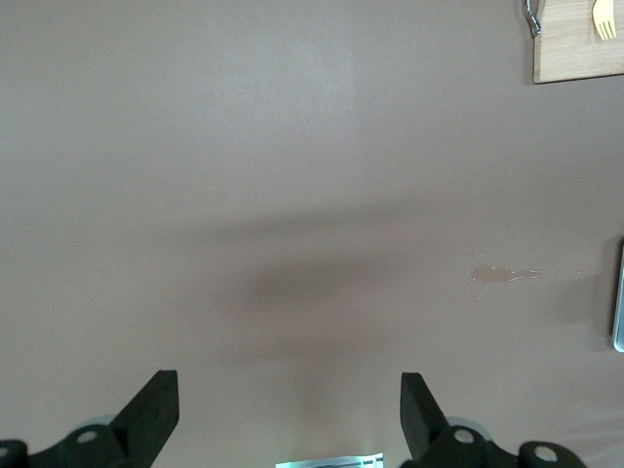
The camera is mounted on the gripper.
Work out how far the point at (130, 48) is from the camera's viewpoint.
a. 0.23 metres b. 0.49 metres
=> b
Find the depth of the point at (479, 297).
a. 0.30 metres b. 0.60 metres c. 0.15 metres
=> b
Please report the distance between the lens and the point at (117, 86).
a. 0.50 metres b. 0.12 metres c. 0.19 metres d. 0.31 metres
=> a
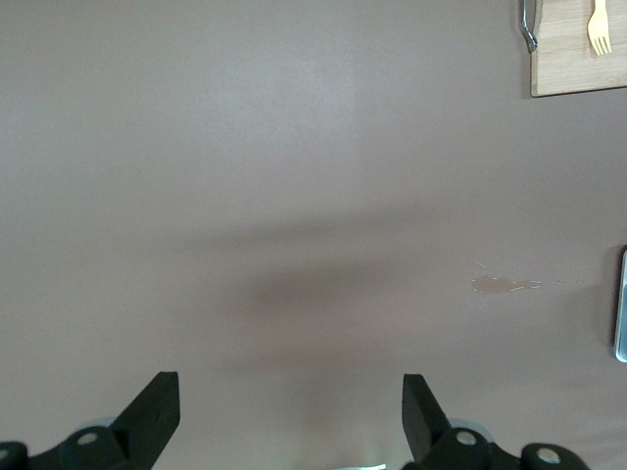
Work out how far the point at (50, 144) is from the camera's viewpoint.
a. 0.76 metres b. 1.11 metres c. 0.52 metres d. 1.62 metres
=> c
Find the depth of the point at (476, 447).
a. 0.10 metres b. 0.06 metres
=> a
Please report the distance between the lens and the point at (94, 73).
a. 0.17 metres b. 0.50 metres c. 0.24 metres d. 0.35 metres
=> b
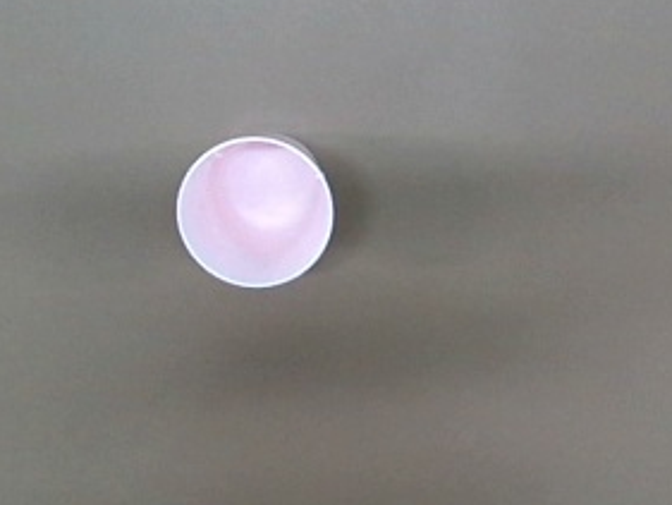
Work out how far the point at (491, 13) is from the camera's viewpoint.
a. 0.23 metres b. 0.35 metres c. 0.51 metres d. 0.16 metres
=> c
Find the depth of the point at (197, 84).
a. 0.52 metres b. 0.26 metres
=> a
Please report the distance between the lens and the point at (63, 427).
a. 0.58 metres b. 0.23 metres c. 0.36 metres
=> a
